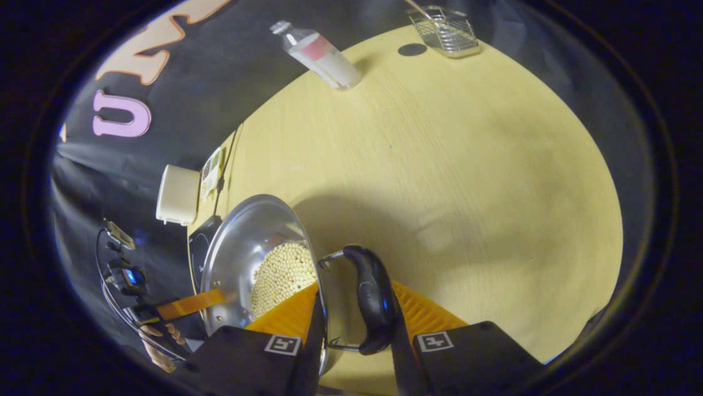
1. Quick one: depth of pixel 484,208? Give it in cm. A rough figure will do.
18 cm
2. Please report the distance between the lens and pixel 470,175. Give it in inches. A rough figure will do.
8 in
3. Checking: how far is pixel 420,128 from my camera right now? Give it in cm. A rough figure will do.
24 cm
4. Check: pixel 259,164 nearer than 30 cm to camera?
no
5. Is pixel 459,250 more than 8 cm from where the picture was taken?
yes
